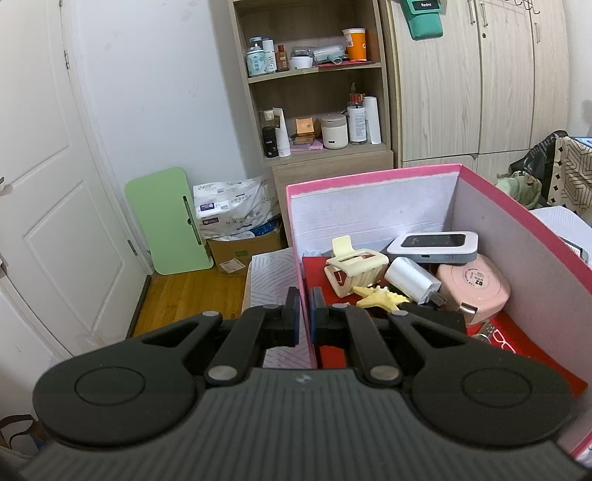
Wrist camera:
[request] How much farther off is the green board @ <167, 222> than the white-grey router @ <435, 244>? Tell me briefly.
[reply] Looks like 1083 millimeters.
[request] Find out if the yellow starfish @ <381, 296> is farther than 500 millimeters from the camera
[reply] no
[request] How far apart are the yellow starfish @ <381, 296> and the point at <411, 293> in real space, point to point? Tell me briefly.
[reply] 31 millimeters or so.
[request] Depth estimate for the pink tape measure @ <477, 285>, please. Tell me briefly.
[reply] Its depth is about 218 millimeters.
